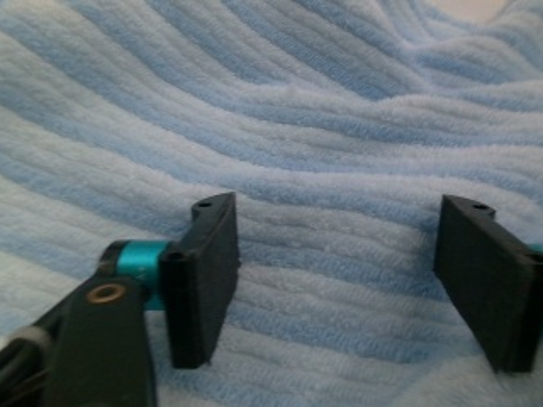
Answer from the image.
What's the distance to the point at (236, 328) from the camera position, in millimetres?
107 millimetres

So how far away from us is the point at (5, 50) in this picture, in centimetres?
13.1 centimetres

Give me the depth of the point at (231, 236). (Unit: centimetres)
9.8 centimetres

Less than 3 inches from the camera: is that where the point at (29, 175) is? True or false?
False

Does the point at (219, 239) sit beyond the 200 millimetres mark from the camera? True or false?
False

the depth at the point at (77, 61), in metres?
0.140 metres

